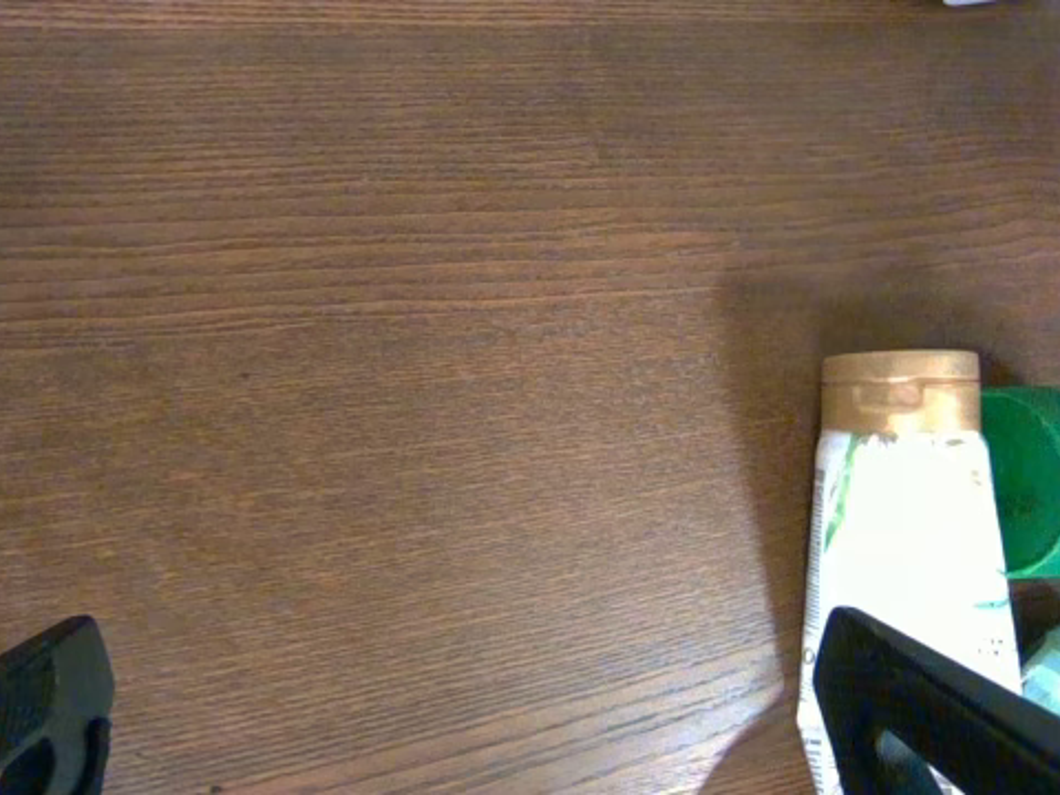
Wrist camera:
Operator: Before I pick it up, is the gold cap wider than 6.2 centimeters?
A) Yes
B) No
Robot: B) No
Operator: Camera-to-gold cap range?
A) 23.6 centimeters
B) 13.8 centimeters
C) 8.1 centimeters
D) 40.3 centimeters
Robot: A) 23.6 centimeters
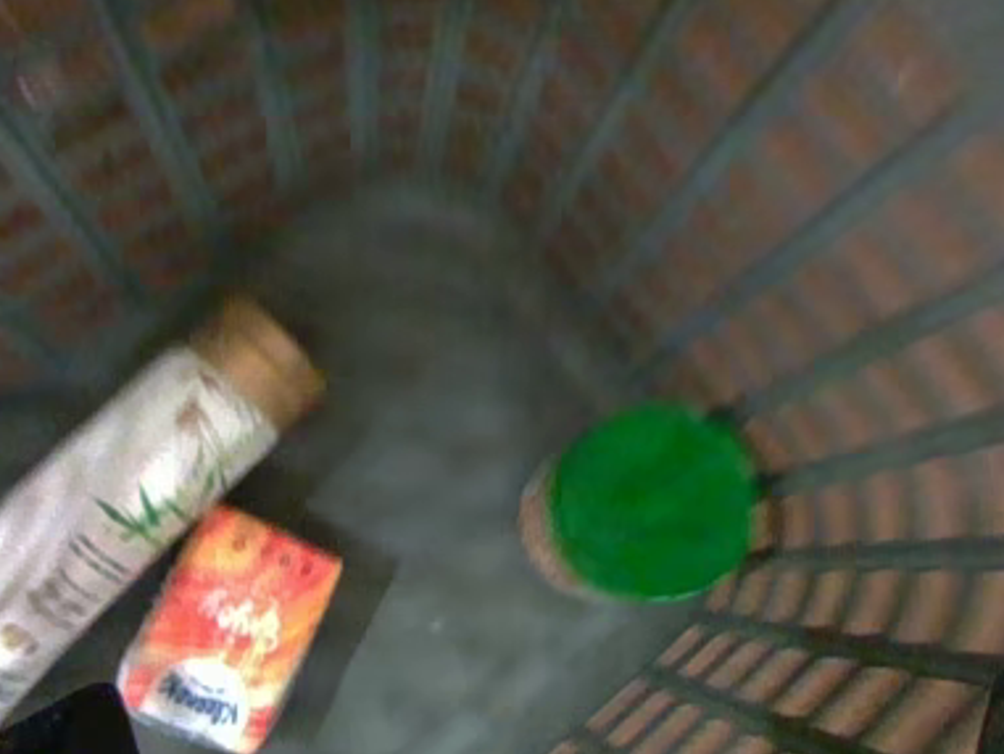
Operator: Before I pick it up, is the orange snack packet wider than 13 centimeters?
A) Yes
B) No
Robot: B) No
Operator: Camera-to-orange snack packet range?
A) 29.9 centimeters
B) 53.3 centimeters
Robot: A) 29.9 centimeters
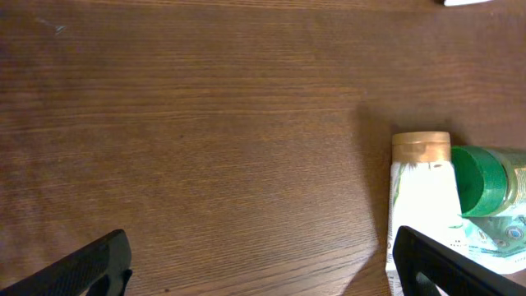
Operator: Camera-to-gold cap range?
A) 5.2 centimeters
B) 14.4 centimeters
C) 23.9 centimeters
D) 8.6 centimeters
Robot: C) 23.9 centimeters
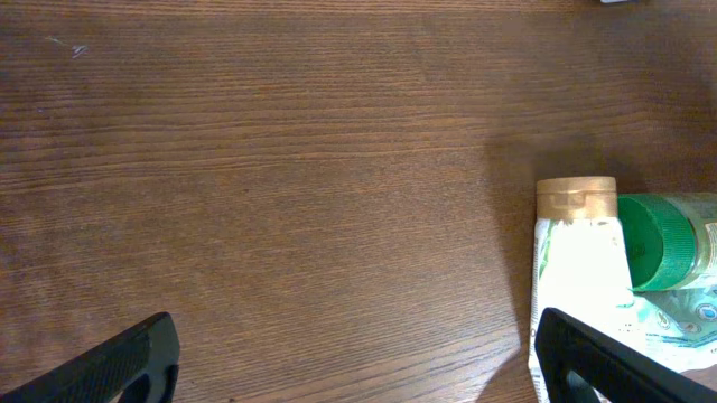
Operator: Camera-to-gold cap range?
A) 34.7 centimeters
B) 23.7 centimeters
C) 74.7 centimeters
D) 50.9 centimeters
Robot: B) 23.7 centimeters
